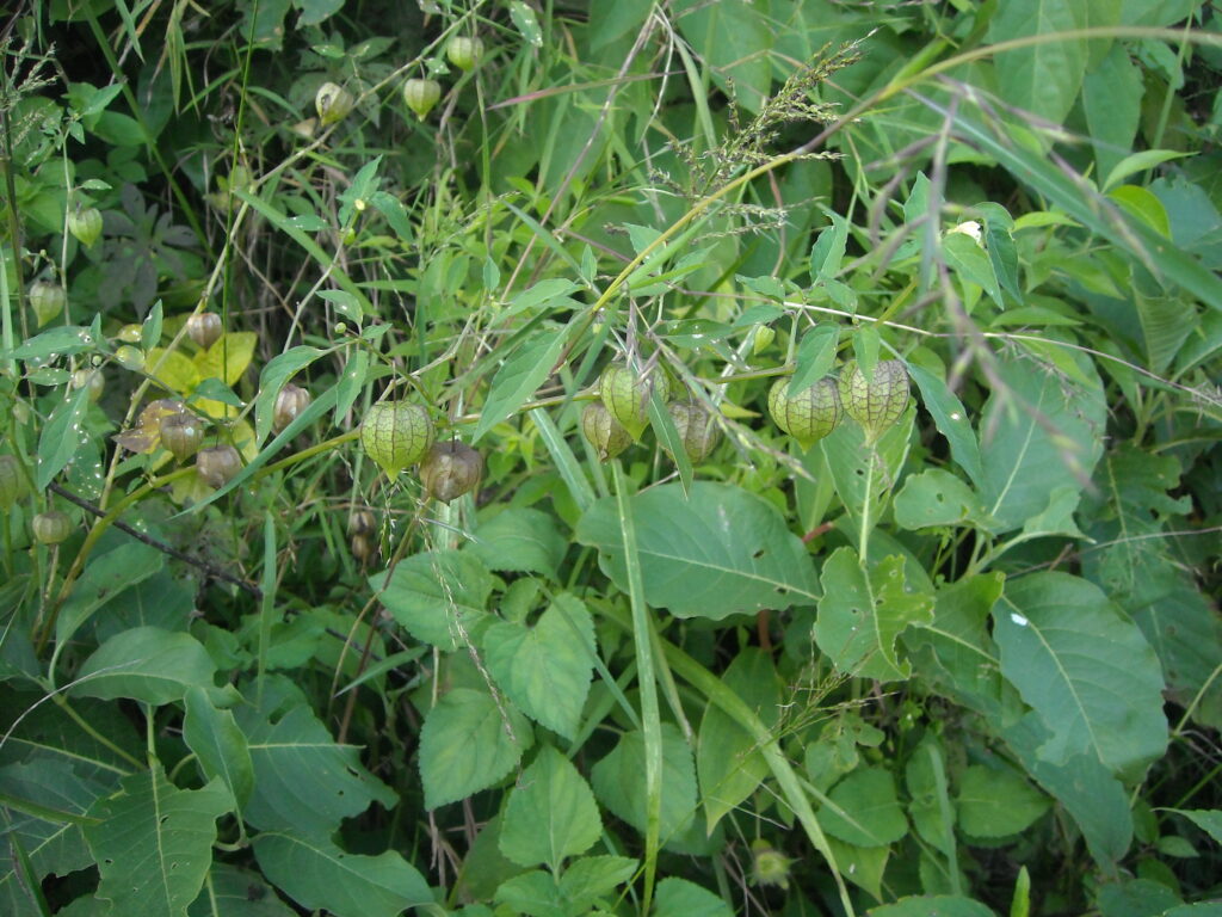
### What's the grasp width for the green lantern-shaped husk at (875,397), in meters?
0.026

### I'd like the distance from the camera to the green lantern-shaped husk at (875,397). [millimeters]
485

